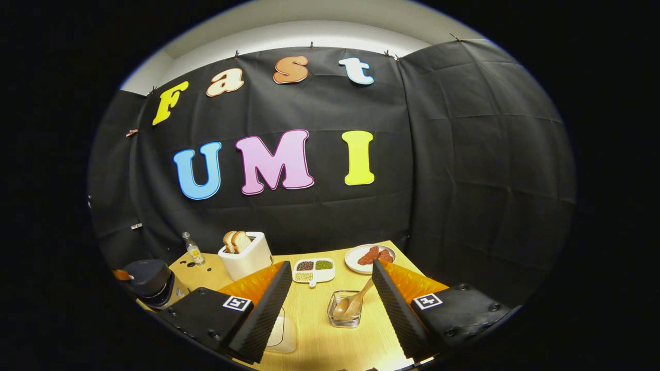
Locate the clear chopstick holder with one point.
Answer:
[344, 322]

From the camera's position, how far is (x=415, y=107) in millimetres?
909

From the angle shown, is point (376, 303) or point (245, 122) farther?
point (245, 122)

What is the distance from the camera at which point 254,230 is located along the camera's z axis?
2.491 feet

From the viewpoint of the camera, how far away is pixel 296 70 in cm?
76.4

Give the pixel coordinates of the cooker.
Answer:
[146, 281]

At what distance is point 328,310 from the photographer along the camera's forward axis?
279 mm

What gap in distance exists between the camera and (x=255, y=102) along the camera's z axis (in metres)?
0.712

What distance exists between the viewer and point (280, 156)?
0.765 metres

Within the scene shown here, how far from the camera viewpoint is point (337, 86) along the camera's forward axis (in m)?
0.823

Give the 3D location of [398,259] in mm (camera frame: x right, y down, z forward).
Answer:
(270, 330, 560)

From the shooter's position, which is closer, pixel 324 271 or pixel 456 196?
pixel 324 271

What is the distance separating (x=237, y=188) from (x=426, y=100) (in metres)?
1.270

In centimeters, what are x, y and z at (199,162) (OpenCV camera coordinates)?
(-67.5, -13.8, 66.2)

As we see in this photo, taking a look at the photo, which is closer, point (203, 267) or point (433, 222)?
point (203, 267)

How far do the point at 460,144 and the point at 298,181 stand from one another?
0.898m

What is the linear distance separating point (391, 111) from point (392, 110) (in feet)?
0.051

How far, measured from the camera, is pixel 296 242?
814 mm

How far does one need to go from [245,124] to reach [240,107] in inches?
5.16
